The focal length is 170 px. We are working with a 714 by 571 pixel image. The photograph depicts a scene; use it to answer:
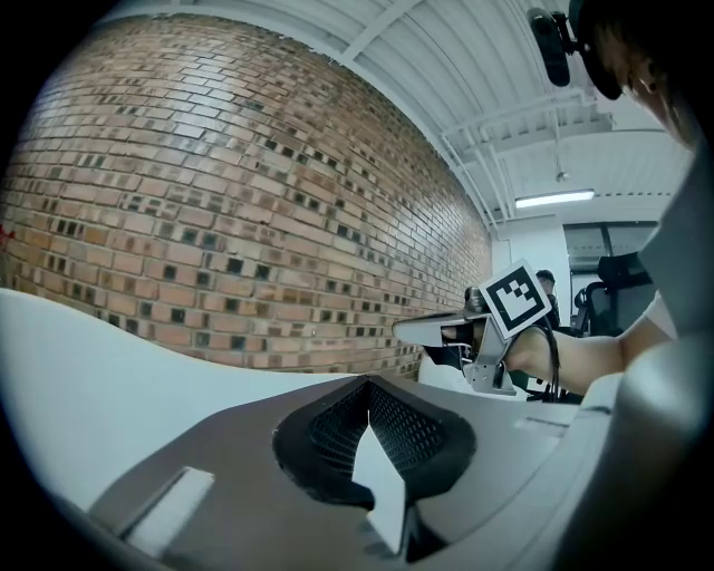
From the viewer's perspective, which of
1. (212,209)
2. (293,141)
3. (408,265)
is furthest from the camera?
(408,265)

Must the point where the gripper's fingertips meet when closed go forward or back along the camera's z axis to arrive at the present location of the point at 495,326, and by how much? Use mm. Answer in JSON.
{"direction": "forward", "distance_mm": 34}

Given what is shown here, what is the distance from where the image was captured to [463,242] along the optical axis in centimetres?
157.8

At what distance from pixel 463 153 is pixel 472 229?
0.954 m

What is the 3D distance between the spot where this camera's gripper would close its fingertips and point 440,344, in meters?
0.120

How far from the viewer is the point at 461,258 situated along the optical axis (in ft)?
4.957

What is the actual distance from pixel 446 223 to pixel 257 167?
141.9 cm

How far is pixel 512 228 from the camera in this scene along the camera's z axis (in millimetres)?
2383

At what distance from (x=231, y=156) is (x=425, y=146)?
1.516 meters

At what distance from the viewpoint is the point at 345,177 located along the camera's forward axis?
2.242ft

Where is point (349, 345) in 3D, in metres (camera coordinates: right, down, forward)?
(-0.042, 0.256, 0.704)

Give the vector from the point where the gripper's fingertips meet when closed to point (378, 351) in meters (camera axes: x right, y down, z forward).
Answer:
(0.088, 0.277, 0.700)

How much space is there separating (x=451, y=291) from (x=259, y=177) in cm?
149.3

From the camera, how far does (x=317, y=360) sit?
2.010ft

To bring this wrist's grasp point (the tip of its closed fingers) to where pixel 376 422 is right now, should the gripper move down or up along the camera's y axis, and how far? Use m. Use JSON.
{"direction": "down", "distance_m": 0.032}

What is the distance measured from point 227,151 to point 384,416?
77.4cm

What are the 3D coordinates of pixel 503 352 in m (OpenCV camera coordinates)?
(0.154, 0.072, 0.140)

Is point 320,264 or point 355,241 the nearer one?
point 320,264

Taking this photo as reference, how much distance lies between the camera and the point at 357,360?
0.731 meters

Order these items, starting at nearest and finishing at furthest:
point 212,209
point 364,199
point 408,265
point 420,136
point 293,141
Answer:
1. point 212,209
2. point 293,141
3. point 364,199
4. point 408,265
5. point 420,136

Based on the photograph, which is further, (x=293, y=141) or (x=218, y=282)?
(x=293, y=141)

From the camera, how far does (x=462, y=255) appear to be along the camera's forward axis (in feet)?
5.062

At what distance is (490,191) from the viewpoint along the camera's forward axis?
6.605 feet

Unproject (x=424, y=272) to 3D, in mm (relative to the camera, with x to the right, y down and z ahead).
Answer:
(428, -90, 1065)

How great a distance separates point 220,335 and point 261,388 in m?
0.207

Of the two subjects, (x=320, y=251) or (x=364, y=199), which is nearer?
(x=320, y=251)

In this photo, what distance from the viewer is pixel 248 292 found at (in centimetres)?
47.1
